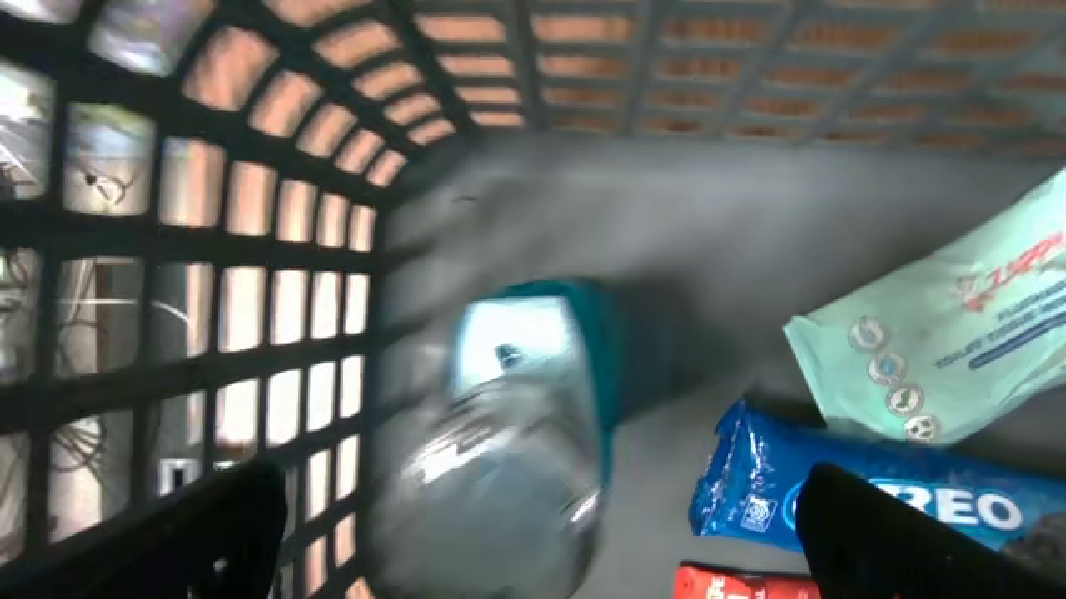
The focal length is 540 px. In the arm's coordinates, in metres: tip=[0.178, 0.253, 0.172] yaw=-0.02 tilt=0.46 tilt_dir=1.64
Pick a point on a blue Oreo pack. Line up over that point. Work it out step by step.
Blue Oreo pack: pixel (783, 490)
Going straight down, the gripper lands at: (531, 491)
Offset right in the picture ≈ 0.095 m
Offset up in the picture ≈ -0.040 m
Picture right, in the arm's axes = (cos(yaw), sin(yaw)) = (cos(-0.02), sin(-0.02)) = (1.000, -0.020)
Picture up, in the arm's axes = (-sin(yaw), cos(yaw)) = (0.020, 1.000)
Move = offset right * picture right + offset up * picture up = 0.095 * (1.000, -0.020) + (-0.040) * (0.020, 1.000) = (0.094, -0.042) m
New position = tip + move = (0.178, 0.253) + (0.094, -0.042) = (0.272, 0.211) m
Length of the move = sqrt(0.094^2 + (-0.042)^2) = 0.103 m
Already lined up (within 0.02 m)? 0.103 >= 0.02, so no
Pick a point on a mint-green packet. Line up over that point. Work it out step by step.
Mint-green packet: pixel (933, 325)
Going straight down, the gripper lands at: (531, 491)
Offset right in the picture ≈ 0.156 m
Offset up in the picture ≈ 0.025 m
Picture right, in the arm's axes = (cos(yaw), sin(yaw)) = (cos(-0.02), sin(-0.02)) = (1.000, -0.020)
Picture up, in the arm's axes = (-sin(yaw), cos(yaw)) = (0.020, 1.000)
Move = offset right * picture right + offset up * picture up = 0.156 * (1.000, -0.020) + 0.025 * (0.020, 1.000) = (0.157, 0.022) m
New position = tip + move = (0.178, 0.253) + (0.157, 0.022) = (0.335, 0.275) m
Length of the move = sqrt(0.157^2 + 0.022^2) = 0.159 m
Already lined up (within 0.02 m)? 0.159 >= 0.02, so no
